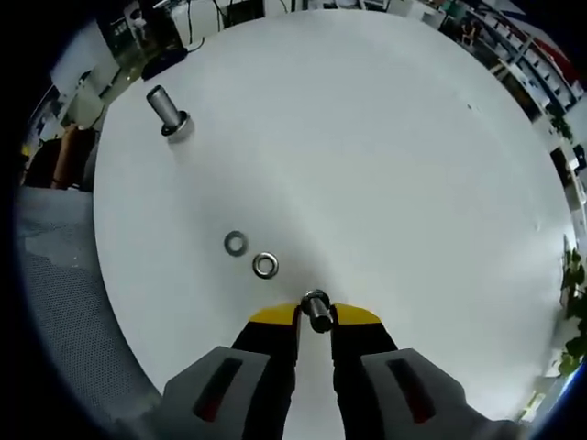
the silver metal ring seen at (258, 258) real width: 2 cm.
